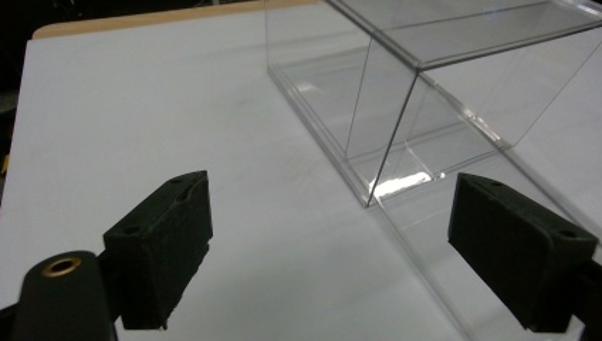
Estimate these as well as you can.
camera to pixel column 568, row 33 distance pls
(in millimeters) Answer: 171mm
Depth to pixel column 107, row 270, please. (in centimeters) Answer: 6.5cm
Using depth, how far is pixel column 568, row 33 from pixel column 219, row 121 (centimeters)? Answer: 24.4cm
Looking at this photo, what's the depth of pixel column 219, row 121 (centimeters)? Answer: 27.0cm
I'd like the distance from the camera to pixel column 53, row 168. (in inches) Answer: 9.0in
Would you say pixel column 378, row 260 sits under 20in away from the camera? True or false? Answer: true
